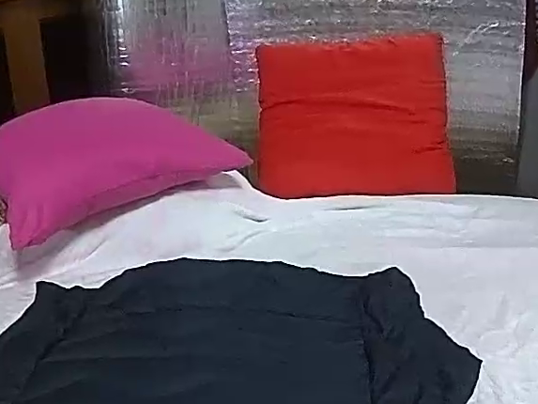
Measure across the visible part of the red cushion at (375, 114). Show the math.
Actual size ≈ 39.1 cm
Edge pixels: (260, 118), (447, 113)
Size in pixels = √((447 − 260)² + (118 − 113)²) = 187 px
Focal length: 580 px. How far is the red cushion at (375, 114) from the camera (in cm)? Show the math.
Distance from the camera = focal length × actual size / size in pixels = 580 × 39.1 / 187 = 121.3 cm
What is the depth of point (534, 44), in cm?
115.3
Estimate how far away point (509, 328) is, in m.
0.639
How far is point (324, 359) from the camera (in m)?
0.533
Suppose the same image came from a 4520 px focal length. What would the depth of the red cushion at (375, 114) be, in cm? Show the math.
Distance from the camera = focal length × actual size / size in pixels = 4520 × 39.1 / 187 = 945.1 cm
